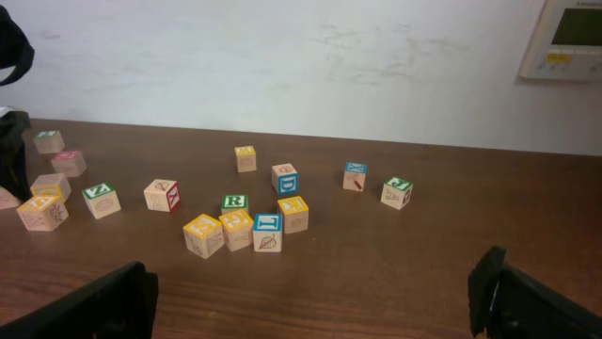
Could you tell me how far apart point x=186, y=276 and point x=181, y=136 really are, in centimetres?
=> About 37.8 cm apart.
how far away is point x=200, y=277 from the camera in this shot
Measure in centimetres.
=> It's about 31.0 cm away.
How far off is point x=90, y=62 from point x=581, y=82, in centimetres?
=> I'd say 93.0 cm.
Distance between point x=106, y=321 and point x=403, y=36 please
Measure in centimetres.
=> It's about 58.1 cm.
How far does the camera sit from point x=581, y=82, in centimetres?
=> 54.4 cm or so.
